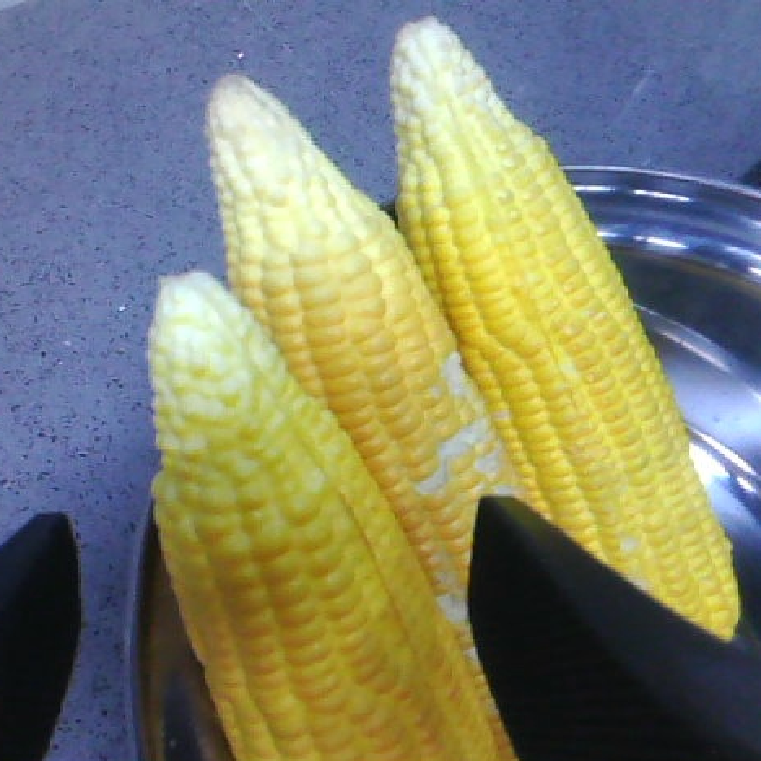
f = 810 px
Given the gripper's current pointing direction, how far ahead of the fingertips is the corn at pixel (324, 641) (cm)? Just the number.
0.8
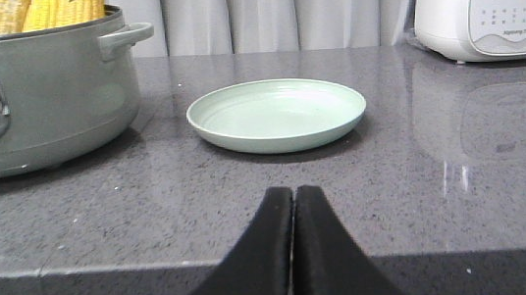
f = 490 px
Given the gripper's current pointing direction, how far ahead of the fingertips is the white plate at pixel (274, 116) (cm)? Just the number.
42.0
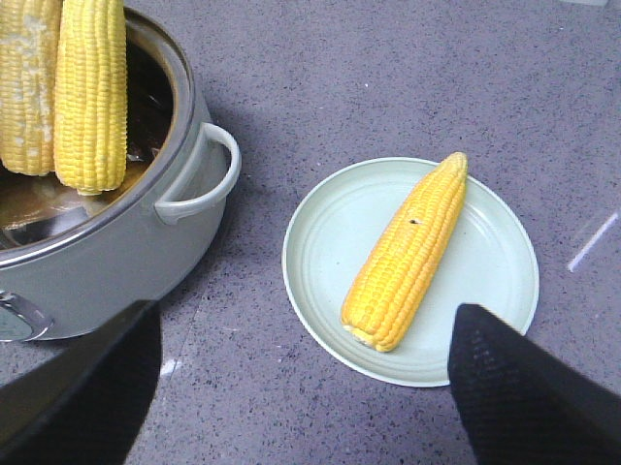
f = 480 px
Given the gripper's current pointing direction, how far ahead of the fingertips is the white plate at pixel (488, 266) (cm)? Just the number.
24.7
